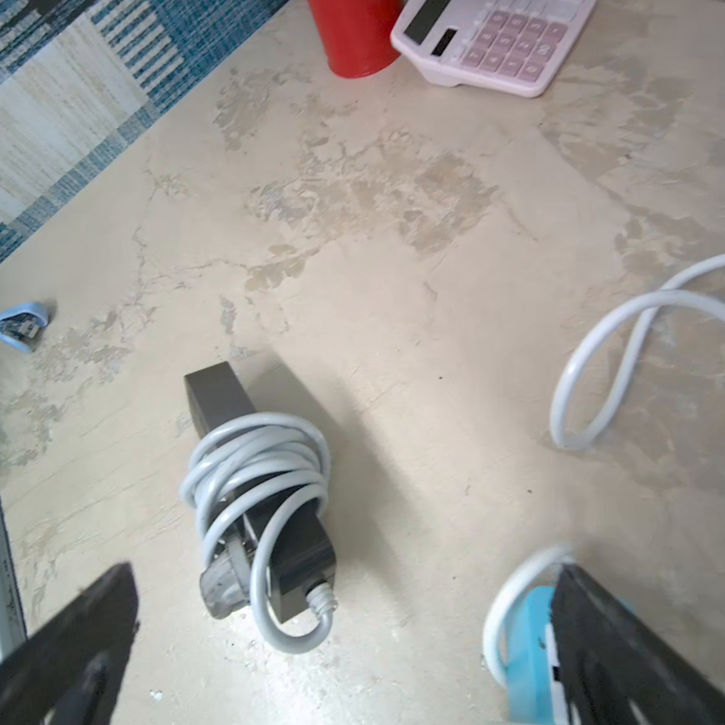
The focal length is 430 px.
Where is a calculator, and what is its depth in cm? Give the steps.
Pixel: (481, 32)
Endpoints: (398, 18), (574, 42)
Apparent size = √((574 - 398)² + (42 - 18)²) = 178 px
Physical size ≈ 15.3 cm
Distance from the camera = focal length × physical size / apparent size = 430 × 15.3 / 178 = 37.0 cm
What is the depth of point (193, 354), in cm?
37.6
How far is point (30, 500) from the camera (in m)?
0.374
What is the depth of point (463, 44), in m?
0.380
